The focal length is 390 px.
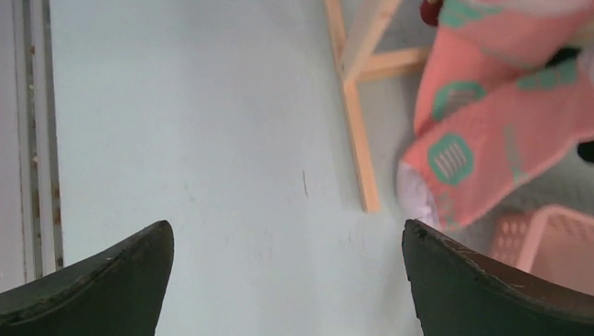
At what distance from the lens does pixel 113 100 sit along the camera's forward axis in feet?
1.295

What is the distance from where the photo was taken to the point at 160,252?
132mm

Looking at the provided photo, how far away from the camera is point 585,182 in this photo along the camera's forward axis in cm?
40.5

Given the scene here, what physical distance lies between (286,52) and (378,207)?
0.594ft

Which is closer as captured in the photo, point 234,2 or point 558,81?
point 558,81

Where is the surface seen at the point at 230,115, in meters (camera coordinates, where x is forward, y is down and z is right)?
(0.398, -0.052, -0.068)

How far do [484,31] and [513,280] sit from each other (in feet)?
0.814

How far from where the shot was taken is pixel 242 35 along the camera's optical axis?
40.6cm

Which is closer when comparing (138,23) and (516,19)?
(516,19)

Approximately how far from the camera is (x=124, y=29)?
40.1 cm

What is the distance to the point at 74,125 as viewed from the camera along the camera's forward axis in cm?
39.1

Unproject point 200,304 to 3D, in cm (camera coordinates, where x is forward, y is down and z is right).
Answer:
(37.9, 13.4, -9.5)

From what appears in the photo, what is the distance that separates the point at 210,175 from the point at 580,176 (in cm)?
37.8

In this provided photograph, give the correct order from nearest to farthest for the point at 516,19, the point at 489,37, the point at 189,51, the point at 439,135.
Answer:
the point at 516,19, the point at 489,37, the point at 439,135, the point at 189,51

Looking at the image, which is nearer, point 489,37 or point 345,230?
point 489,37

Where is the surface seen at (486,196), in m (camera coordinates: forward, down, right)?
(0.331, 0.024, 0.159)

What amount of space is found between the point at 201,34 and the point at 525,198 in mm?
370

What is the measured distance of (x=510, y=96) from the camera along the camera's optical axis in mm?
311

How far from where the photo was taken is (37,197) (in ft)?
1.309

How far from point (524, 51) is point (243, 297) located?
0.318 m

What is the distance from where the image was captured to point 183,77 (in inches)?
15.73

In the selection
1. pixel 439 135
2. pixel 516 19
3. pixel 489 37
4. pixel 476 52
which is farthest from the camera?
pixel 439 135

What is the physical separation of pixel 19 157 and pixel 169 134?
178mm
